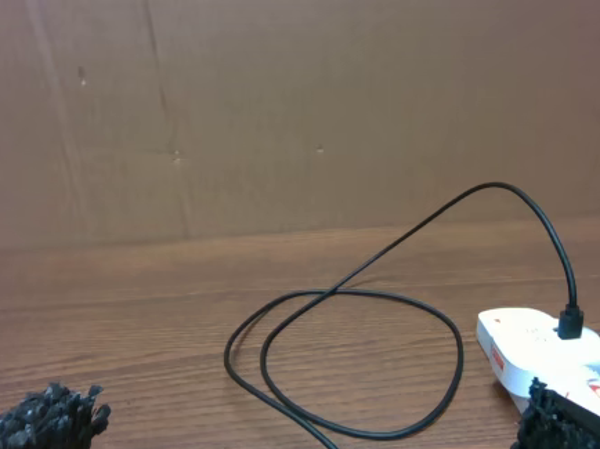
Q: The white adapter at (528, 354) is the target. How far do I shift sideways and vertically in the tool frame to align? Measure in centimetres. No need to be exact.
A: 14 centimetres right, then 12 centimetres down
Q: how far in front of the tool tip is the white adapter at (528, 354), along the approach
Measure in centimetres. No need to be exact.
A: 17 centimetres
